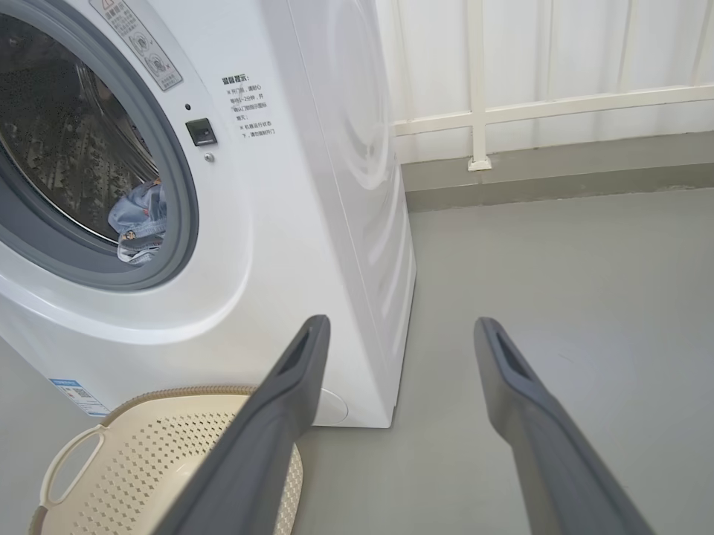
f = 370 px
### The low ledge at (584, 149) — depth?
Estimated at 99.7cm.

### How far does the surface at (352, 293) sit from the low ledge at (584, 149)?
About 97.5cm.

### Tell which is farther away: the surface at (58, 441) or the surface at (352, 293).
I'd go with the surface at (58, 441).

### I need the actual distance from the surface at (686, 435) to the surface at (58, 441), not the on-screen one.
They're about 98.8cm apart.

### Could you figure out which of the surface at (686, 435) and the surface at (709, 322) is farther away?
The surface at (709, 322).

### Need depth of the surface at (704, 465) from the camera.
I'd estimate 37.3cm.

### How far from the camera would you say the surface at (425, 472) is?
The surface at (425, 472) sits about 46.5cm away.

